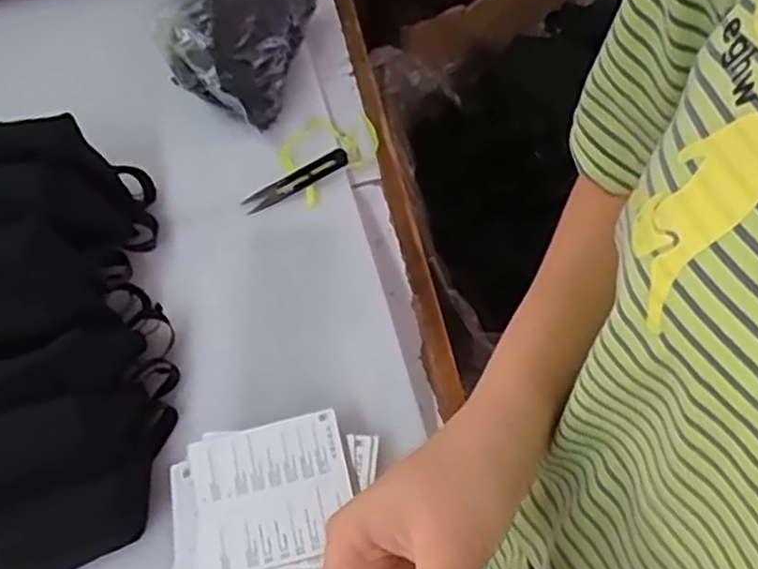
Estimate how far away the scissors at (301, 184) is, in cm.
66.2
